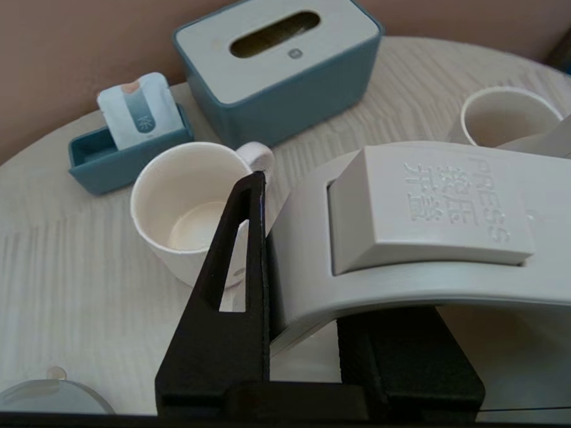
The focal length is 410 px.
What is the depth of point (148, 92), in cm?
42.8
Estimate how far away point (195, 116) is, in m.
0.483
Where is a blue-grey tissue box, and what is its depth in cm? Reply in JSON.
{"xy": [277, 52], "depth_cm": 39.7}
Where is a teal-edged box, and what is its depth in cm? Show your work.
Position in the image: (106, 166)
Endpoints: (69, 172), (190, 128)
Apparent size = √((190 − 69)² + (172 − 128)²) = 129 px
Physical size ≈ 12.0 cm
Distance from the camera = focal length × physical size ÷ apparent size = 410 × 12.0 ÷ 129 = 38.1 cm
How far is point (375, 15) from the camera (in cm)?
54.2
